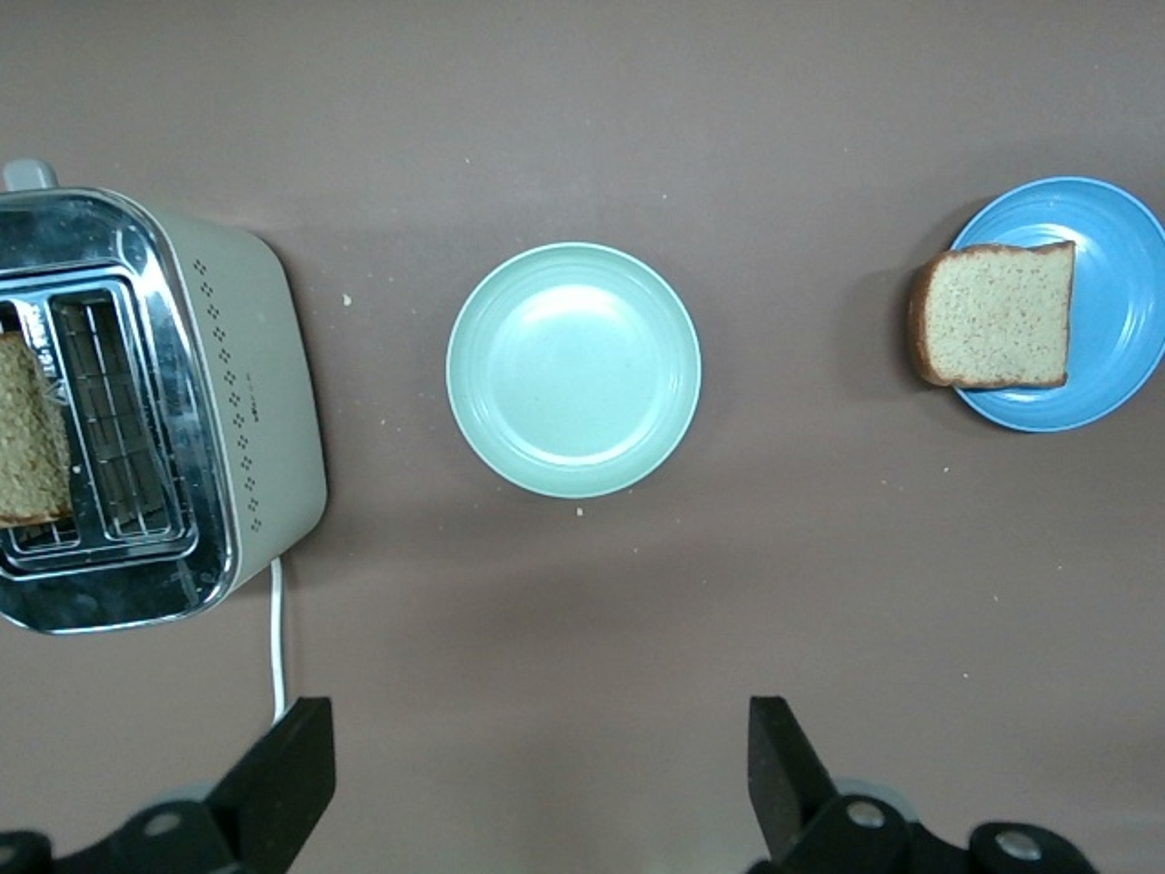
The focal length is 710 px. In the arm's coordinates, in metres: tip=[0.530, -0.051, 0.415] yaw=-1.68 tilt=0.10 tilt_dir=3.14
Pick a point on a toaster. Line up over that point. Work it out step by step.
Toaster: pixel (155, 314)
Where the gripper would land: (569, 423)
Error right in the picture ≈ -0.222 m
Error up in the picture ≈ 0.093 m
Picture right, in the arm's axes = (cos(yaw), sin(yaw)) = (cos(-1.68), sin(-1.68)) = (-0.109, -0.994)
Picture up, in the arm's axes = (-sin(yaw), cos(yaw)) = (0.994, -0.109)
Move = error right × picture right + error up × picture up = -0.222 × (-0.109, -0.994) + 0.093 × (0.994, -0.109) = (0.117, 0.211) m
Target = tip + move = (0.530, -0.051) + (0.117, 0.211) = (0.647, 0.160) m
Length of the move = √(0.117² + 0.211²) = 0.241 m
Lined up before moving (within 0.02 m)? 0.241 ≥ 0.02, so no
